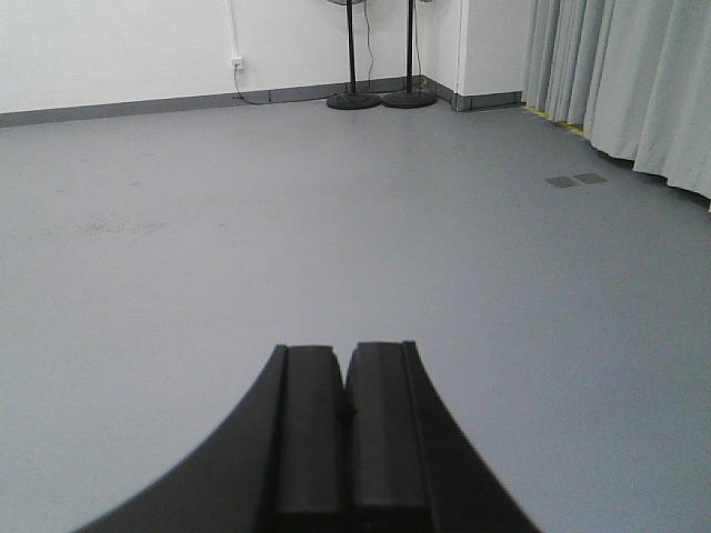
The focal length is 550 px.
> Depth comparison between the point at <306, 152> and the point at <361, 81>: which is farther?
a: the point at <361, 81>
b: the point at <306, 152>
a: the point at <361, 81>
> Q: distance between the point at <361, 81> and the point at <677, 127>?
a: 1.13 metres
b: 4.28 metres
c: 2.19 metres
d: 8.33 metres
c: 2.19 metres
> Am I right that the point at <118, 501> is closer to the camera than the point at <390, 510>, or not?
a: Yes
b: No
b: No
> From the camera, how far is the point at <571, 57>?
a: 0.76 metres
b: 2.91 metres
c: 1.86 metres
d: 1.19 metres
b: 2.91 metres
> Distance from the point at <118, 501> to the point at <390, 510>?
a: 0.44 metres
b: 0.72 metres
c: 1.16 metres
c: 1.16 metres
